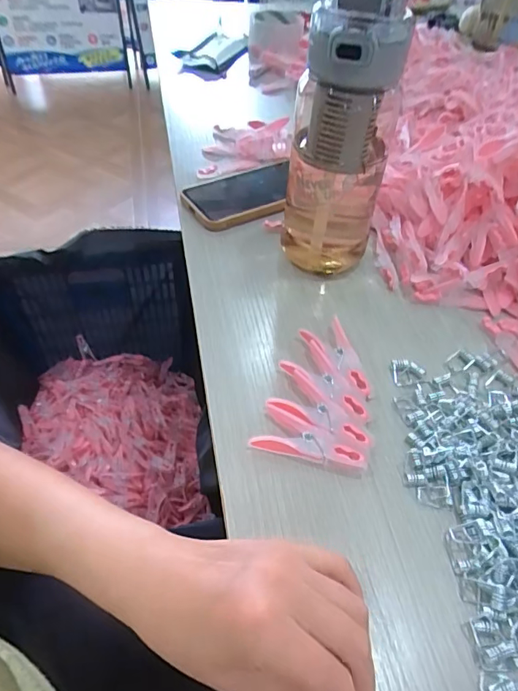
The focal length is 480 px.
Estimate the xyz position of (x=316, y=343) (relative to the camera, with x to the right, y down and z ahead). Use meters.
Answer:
(0.045, -0.001, 0.382)

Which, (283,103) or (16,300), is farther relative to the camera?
(16,300)

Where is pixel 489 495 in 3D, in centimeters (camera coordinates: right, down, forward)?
(14.8, 9.7, 30.0)

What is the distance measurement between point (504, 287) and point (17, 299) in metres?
0.974

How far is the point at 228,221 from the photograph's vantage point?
1.674 feet

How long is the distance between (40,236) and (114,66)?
3.861ft

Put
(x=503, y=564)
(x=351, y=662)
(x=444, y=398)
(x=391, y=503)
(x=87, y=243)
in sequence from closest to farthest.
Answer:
(x=351, y=662)
(x=503, y=564)
(x=391, y=503)
(x=444, y=398)
(x=87, y=243)

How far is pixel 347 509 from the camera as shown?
0.997 ft

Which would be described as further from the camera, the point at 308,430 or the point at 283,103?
the point at 283,103

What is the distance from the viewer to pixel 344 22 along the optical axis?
31.7 centimetres

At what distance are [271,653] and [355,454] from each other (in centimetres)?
15.3

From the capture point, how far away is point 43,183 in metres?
1.913

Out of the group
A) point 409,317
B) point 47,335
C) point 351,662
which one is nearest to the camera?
point 351,662

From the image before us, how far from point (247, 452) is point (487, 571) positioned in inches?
6.42

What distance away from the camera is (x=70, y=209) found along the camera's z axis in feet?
5.894

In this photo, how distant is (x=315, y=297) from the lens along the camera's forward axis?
44.8cm

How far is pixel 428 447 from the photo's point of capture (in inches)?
12.93

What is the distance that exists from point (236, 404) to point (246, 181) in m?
0.308

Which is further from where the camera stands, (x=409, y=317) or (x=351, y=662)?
(x=409, y=317)

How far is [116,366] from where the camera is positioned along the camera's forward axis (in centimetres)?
115.6

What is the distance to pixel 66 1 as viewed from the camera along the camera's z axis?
2.327 metres

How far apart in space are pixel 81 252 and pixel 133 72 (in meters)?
1.808

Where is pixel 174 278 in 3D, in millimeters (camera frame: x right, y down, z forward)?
(-193, -150, 1112)
